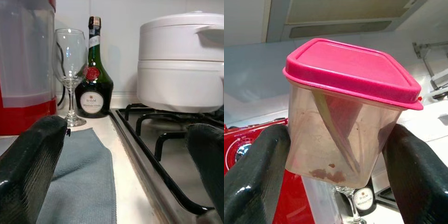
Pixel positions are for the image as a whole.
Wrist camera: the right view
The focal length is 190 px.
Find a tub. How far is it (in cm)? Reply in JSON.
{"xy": [349, 112], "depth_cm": 8.1}
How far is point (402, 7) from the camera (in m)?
0.635
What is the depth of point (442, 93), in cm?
63.3
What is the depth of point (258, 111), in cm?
57.0
